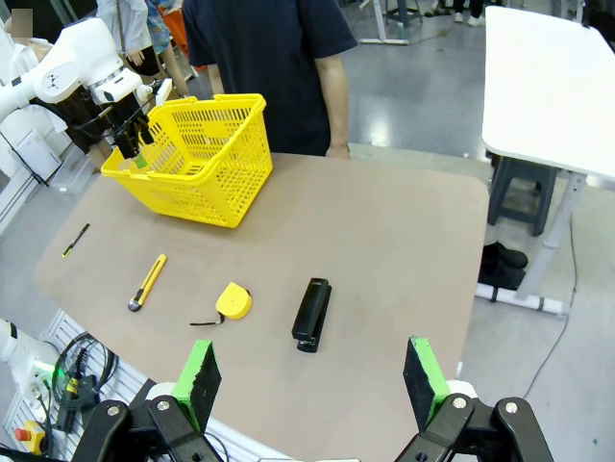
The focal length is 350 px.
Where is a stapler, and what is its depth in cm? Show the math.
Pixel: (312, 315)
Edges: (301, 351), (320, 278)
Size in pixels = √((320 − 301)² + (351 − 278)²) = 75 px
Physical size ≈ 12.1 cm
Distance from the camera = focal length × physical size ÷ size in pixels = 350 × 12.1 ÷ 75 = 56.5 cm
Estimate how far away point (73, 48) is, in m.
0.45
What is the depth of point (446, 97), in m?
2.31
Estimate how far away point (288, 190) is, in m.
0.76
